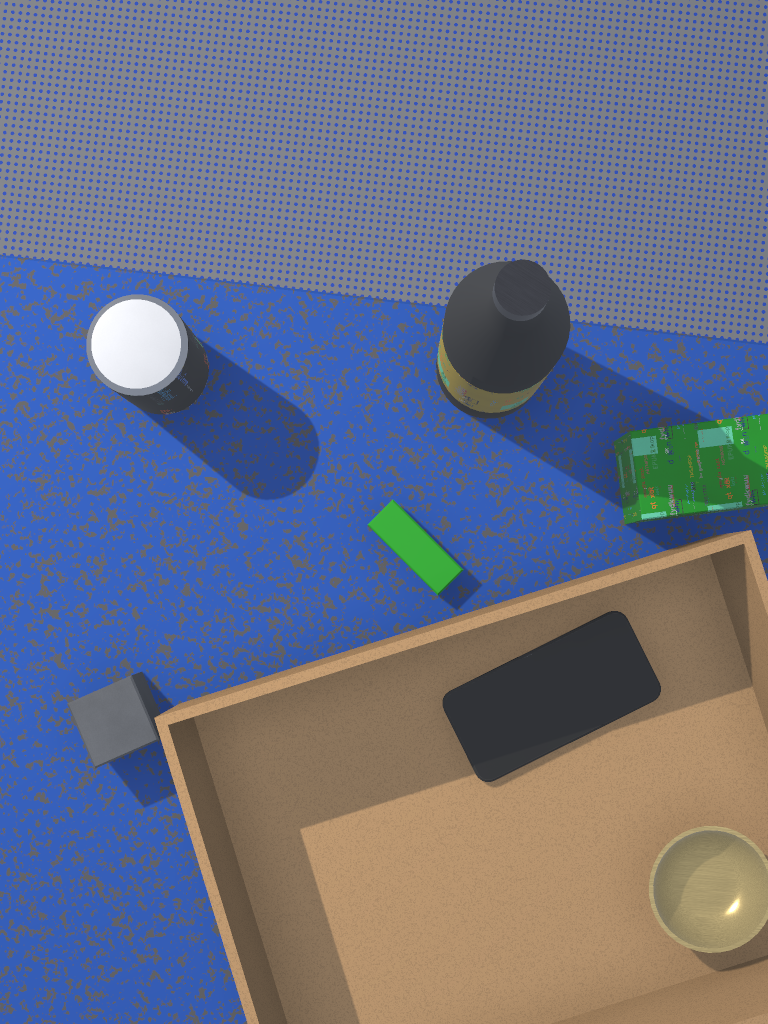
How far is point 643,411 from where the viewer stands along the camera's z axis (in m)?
1.128

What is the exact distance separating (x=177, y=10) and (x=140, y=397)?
48.55 inches

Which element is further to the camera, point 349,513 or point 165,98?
point 165,98

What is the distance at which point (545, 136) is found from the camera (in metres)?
2.085

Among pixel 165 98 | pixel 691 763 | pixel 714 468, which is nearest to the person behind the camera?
pixel 714 468

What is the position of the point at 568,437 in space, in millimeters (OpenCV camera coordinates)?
(133, -54, 1128)

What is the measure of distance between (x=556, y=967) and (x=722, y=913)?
4.83 inches

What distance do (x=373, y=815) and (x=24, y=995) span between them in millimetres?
278

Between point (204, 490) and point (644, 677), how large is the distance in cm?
34.1

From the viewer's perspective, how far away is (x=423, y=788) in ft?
3.655

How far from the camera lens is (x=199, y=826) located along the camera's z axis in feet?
3.282

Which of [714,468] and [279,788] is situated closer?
[714,468]

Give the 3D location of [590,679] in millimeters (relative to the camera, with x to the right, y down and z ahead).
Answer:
(146, 118, 1109)

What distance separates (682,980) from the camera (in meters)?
1.107

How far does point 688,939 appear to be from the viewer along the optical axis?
1.085m

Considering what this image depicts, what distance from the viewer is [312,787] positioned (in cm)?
111.5

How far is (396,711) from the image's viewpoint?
1117mm
